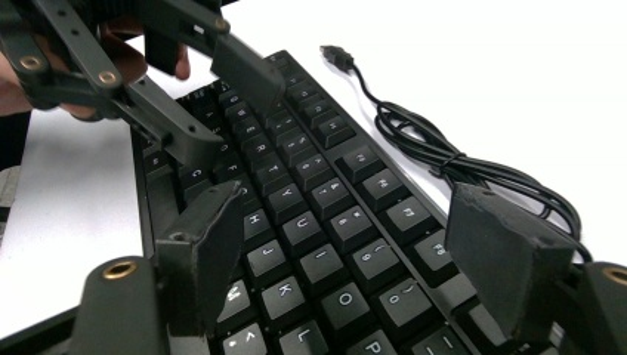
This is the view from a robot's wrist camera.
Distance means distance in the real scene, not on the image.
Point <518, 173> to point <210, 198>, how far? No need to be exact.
roughly 137 millimeters
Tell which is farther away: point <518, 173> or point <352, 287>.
point <518, 173>
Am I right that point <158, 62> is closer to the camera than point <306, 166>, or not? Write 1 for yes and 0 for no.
0
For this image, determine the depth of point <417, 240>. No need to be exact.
roughly 128 millimeters
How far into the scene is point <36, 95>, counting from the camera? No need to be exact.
roughly 122 millimeters
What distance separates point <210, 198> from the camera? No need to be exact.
roughly 79 millimeters
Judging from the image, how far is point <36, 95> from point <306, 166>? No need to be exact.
roughly 113 millimeters
